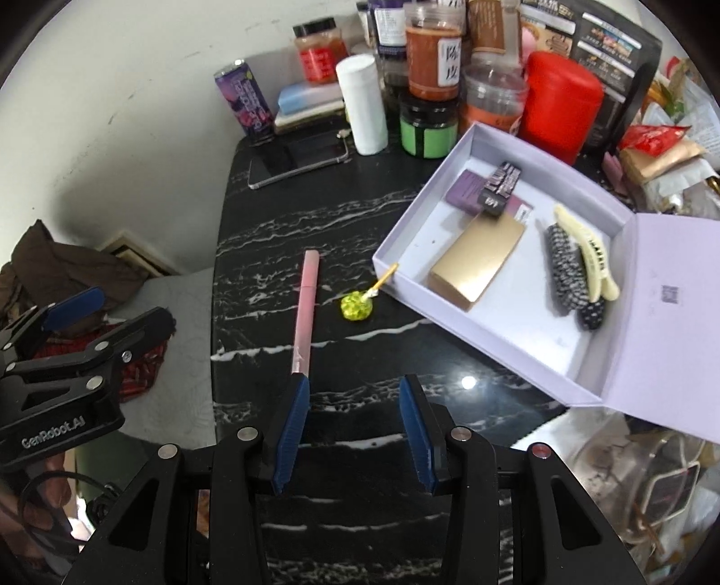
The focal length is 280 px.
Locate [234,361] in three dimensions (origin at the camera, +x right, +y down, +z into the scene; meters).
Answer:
(-0.124, 0.056, 0.265)

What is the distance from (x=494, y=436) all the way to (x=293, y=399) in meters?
0.193

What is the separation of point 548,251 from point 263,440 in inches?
11.79

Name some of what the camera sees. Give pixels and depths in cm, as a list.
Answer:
- gold case (476,261): 20.8 cm
- open lilac box (418,288): 20.0 cm
- yellow-green lollipop (356,307): 23.3 cm

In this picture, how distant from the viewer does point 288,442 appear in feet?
0.264

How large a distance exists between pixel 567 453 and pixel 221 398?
1.141ft

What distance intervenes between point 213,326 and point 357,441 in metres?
0.198

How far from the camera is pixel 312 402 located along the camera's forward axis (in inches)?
9.36

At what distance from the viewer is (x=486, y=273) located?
8.02 inches

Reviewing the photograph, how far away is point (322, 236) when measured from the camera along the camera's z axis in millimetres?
293

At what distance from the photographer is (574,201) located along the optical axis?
0.231 meters

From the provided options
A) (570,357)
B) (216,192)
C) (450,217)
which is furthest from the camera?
(216,192)

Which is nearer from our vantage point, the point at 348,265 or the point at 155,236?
the point at 348,265

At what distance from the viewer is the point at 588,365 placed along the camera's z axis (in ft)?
0.600

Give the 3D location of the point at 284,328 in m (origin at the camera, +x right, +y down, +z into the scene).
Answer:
(-0.068, 0.021, 0.266)

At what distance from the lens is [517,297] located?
0.230 meters

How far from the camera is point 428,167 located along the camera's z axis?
0.988ft

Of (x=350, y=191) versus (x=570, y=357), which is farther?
(x=350, y=191)
